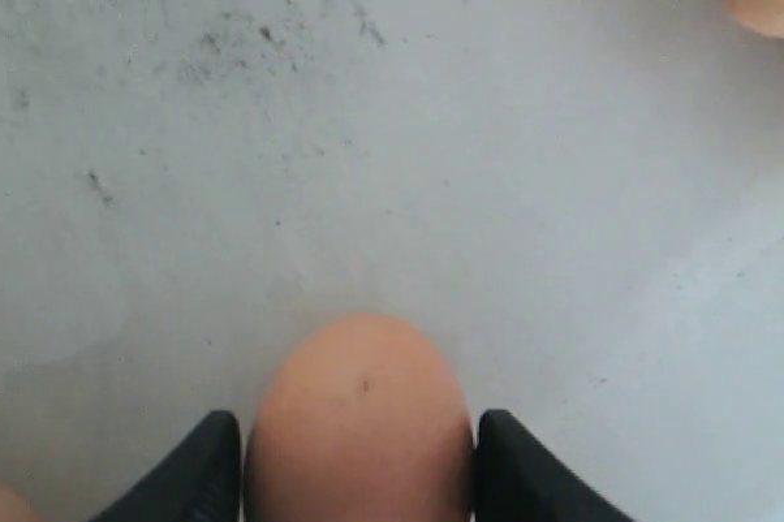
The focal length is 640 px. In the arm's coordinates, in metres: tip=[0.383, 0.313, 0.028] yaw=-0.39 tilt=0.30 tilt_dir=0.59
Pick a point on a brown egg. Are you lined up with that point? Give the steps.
Brown egg: pixel (356, 469)
Spot straight below the gripper: (362, 455)
Offset right in the picture ≈ -0.003 m
Offset up in the picture ≈ 0.003 m
Picture right, in the arm's axes = (cos(yaw), sin(yaw)) = (cos(-0.39), sin(-0.39)) = (0.925, -0.380)
Picture up, in the arm's axes = (-sin(yaw), cos(yaw)) = (0.380, 0.925)
Move = offset right × picture right + offset up × picture up = -0.003 × (0.925, -0.380) + 0.003 × (0.380, 0.925) = (-0.002, 0.004) m
Target = tip + move = (0.383, 0.313) + (-0.002, 0.004) = (0.381, 0.317) m
Length of the move = √((-0.002)² + 0.004²) = 0.004 m
Lined up (within 0.02 m)? 0.004 < 0.02, so yes
